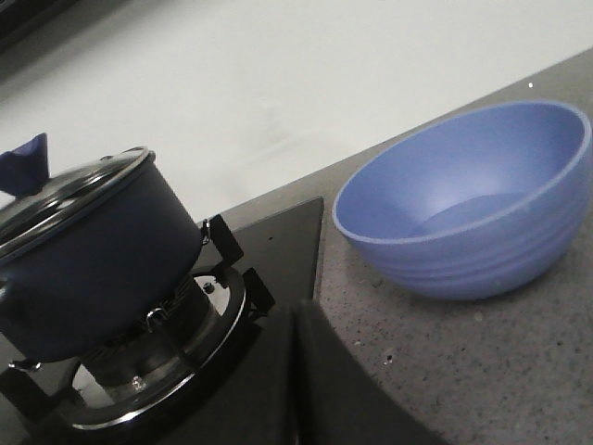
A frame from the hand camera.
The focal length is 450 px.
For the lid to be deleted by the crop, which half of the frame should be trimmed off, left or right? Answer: left
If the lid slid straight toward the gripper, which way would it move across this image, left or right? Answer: right
